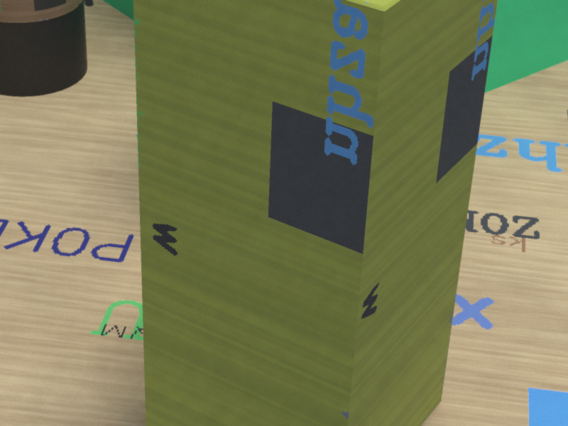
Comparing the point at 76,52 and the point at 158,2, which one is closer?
the point at 158,2

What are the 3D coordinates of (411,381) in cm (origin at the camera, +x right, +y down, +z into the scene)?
(4.2, 5.5, 42.6)

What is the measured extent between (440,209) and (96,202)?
21.2cm

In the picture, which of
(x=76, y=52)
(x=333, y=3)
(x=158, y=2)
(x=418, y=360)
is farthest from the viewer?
(x=76, y=52)

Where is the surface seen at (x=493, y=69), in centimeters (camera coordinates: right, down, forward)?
(10.6, -7.2, 65.4)

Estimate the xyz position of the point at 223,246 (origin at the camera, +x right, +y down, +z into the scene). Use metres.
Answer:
(-0.018, 0.010, 0.380)

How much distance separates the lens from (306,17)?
32.5cm

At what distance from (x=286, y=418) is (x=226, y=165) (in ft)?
0.285

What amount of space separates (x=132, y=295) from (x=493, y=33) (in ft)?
0.794

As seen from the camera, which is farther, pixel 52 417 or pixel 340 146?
pixel 52 417

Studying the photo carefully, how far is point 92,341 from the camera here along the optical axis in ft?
1.590

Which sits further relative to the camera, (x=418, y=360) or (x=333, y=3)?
(x=418, y=360)

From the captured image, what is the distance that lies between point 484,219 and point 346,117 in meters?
0.242

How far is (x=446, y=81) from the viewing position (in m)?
0.362

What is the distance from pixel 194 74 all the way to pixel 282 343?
0.086 m

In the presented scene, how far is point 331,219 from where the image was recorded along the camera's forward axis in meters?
0.352

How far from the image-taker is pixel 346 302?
0.363 m

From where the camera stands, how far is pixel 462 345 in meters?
0.491

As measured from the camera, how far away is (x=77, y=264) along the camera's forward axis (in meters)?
0.524

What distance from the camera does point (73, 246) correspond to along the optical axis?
0.535m

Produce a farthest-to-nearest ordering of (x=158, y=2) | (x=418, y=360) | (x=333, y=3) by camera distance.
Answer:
(x=418, y=360) > (x=158, y=2) > (x=333, y=3)

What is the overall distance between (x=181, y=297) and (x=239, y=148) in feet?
0.211

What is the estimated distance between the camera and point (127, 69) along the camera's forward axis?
2.182 feet
